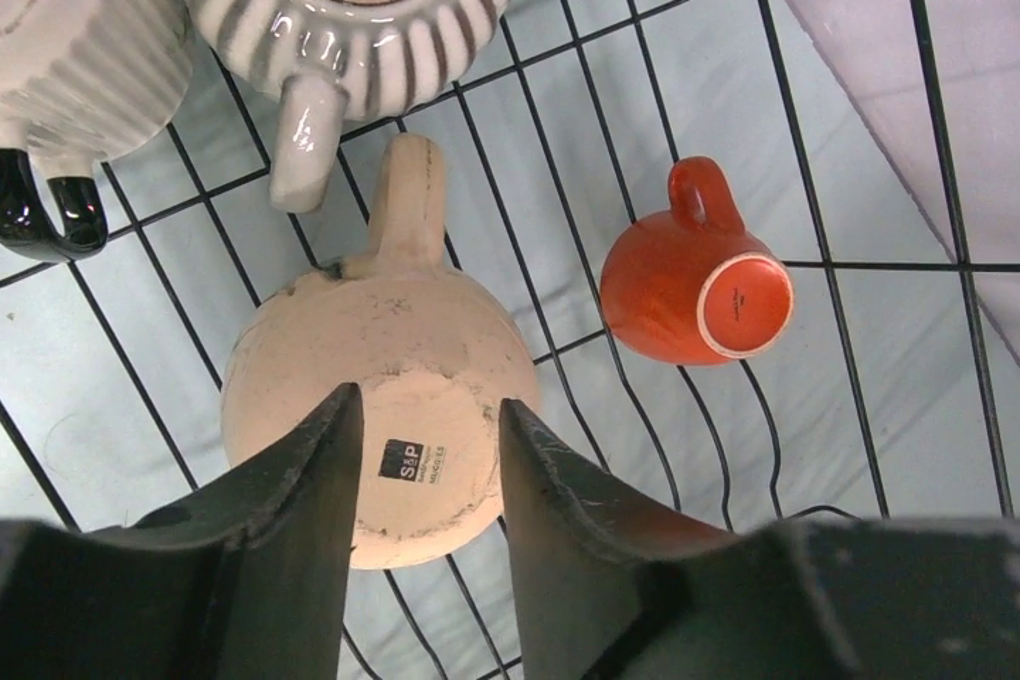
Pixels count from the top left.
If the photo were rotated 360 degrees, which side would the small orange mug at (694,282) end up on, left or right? Right.
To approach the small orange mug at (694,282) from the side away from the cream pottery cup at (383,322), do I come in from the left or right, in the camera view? Right.
